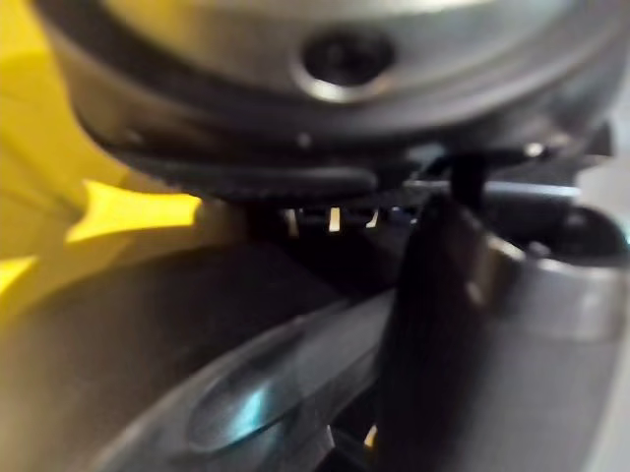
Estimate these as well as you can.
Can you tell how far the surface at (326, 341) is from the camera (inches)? Around 3.5in.
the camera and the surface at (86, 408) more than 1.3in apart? Yes.
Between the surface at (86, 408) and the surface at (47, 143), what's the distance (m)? Around 0.068m.
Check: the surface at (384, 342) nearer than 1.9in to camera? No.
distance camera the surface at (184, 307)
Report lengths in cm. Around 7.3cm.
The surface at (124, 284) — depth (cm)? Around 7.3cm.
